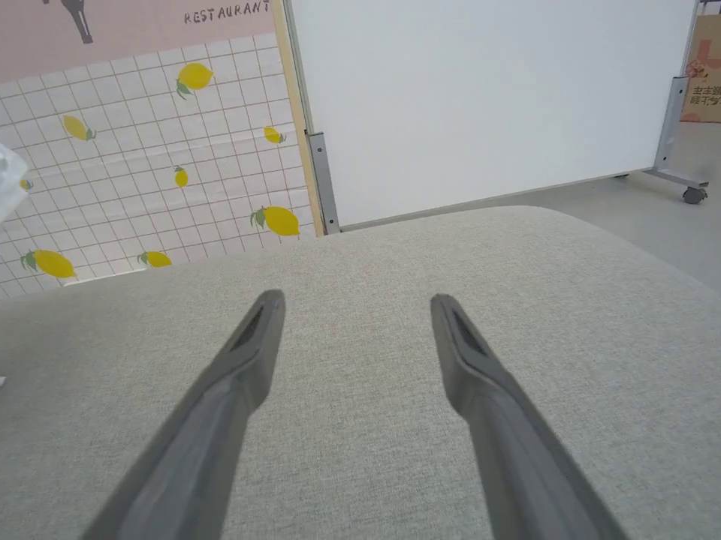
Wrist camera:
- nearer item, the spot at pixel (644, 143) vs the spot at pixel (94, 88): the spot at pixel (94, 88)
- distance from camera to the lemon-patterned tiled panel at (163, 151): 81 cm
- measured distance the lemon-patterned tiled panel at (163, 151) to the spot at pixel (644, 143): 144 cm
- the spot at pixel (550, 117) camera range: 112 cm
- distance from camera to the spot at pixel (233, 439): 8 cm
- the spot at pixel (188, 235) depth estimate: 91 cm
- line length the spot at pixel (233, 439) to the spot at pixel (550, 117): 130 cm
